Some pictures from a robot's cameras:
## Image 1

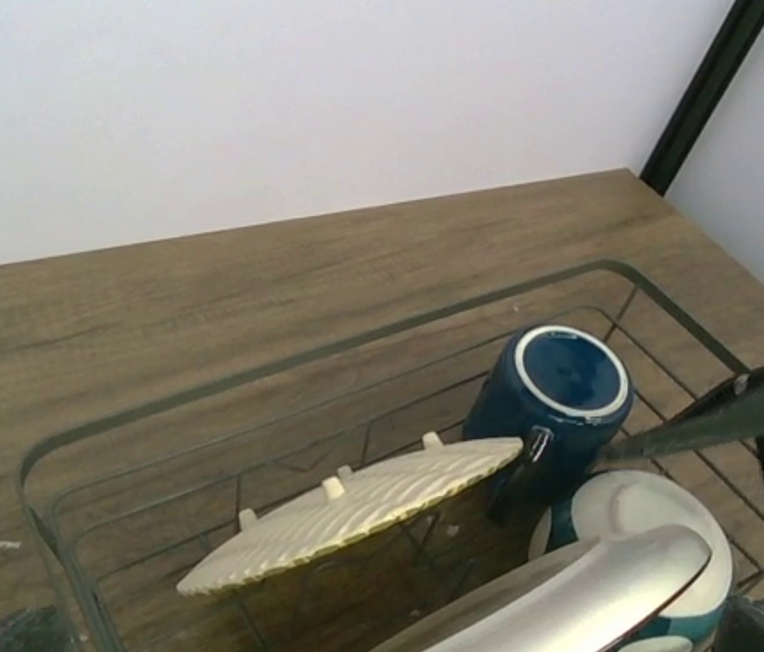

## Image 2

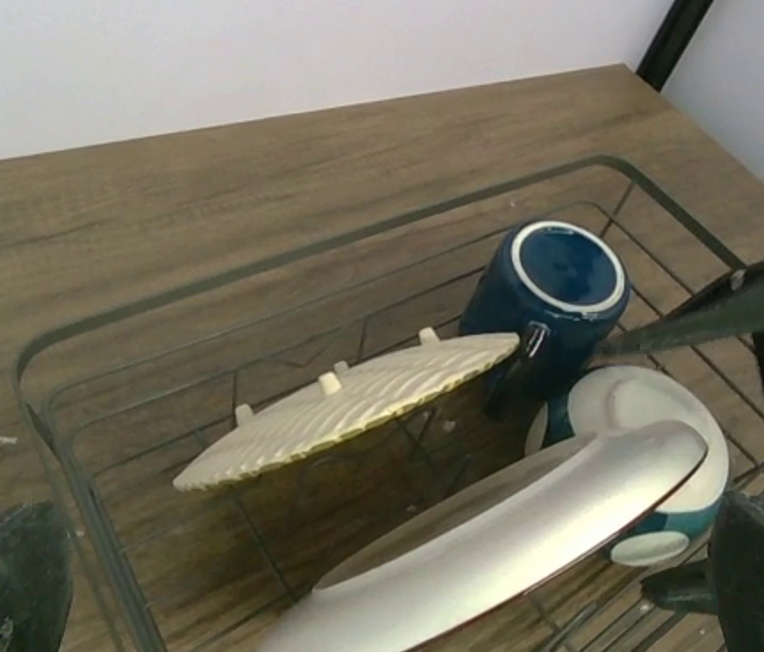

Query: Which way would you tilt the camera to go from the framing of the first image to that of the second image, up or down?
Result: down
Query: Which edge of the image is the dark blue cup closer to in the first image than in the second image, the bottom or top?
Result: bottom
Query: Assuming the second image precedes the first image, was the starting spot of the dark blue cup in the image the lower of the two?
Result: no
